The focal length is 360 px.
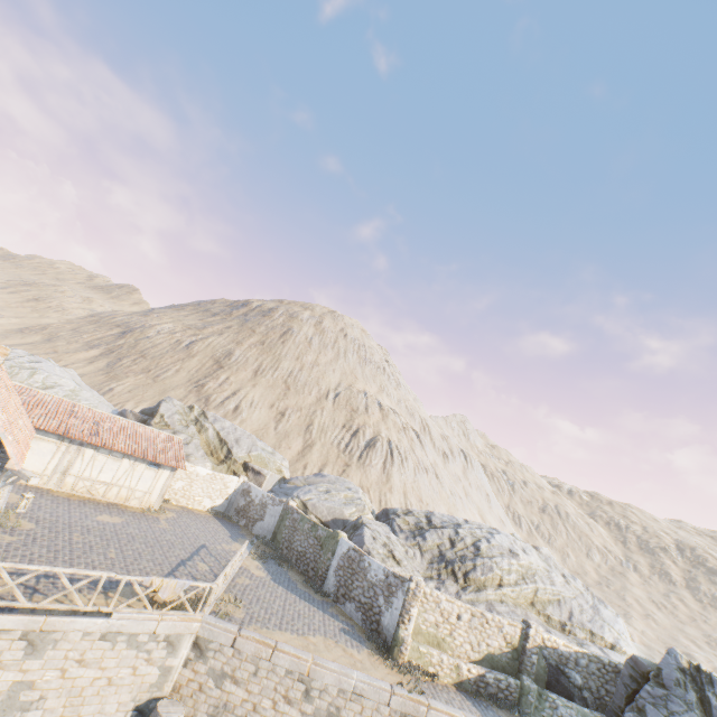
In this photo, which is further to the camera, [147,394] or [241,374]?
[241,374]

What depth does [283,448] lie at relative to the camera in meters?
52.7

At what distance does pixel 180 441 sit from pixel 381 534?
52.4ft

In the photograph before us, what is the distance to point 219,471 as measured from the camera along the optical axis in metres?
31.2

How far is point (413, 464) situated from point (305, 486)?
116 ft

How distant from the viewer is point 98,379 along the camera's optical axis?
54906mm

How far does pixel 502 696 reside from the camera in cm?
1561

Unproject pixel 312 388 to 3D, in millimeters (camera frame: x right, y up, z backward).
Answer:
(-9159, -5849, -70625)

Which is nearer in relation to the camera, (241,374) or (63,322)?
(241,374)

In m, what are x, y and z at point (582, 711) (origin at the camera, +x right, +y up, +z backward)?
(9.87, -15.61, -15.83)

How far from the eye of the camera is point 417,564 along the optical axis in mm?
23391

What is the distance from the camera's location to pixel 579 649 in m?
17.3

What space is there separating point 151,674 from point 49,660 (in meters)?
3.17

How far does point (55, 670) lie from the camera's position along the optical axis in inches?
409

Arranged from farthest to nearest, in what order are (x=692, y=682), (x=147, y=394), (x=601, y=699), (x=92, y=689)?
1. (x=147, y=394)
2. (x=601, y=699)
3. (x=692, y=682)
4. (x=92, y=689)

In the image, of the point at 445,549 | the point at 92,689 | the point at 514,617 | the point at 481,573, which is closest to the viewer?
the point at 92,689

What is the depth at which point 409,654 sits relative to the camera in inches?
613

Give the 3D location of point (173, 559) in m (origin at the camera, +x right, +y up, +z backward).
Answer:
(-8.87, -9.62, -17.16)

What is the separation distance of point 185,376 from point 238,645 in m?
54.8

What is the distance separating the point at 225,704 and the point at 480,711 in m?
9.77

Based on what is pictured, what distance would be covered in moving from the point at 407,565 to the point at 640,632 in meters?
87.2

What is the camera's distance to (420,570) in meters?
22.9
